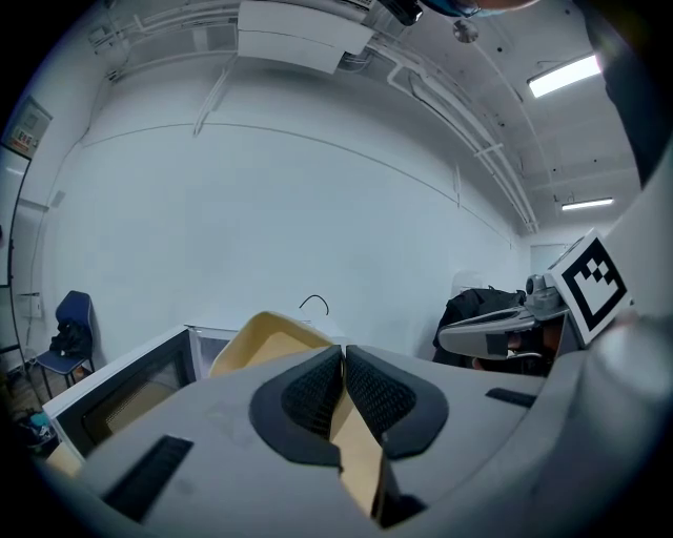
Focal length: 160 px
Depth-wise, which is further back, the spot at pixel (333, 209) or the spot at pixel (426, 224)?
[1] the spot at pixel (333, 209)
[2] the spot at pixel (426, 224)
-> 2
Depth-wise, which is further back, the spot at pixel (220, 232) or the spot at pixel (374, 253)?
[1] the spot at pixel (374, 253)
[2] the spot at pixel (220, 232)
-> 1
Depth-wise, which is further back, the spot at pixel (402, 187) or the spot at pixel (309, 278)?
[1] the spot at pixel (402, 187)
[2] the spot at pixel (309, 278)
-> 1
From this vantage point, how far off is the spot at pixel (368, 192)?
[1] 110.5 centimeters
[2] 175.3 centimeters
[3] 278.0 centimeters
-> 1
